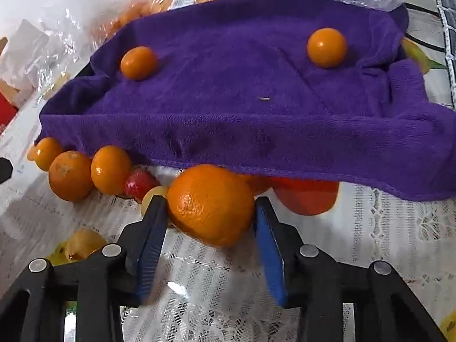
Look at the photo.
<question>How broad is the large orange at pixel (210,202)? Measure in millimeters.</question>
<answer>I'd put it at 41 millimeters.</answer>
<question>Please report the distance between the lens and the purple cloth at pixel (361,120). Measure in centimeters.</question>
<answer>Approximately 10.4 centimeters.</answer>
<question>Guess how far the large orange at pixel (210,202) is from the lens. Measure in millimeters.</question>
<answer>Its depth is about 106 millimeters.</answer>
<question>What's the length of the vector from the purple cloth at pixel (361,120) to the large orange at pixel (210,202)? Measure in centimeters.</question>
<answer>They're about 8.0 centimeters apart.</answer>
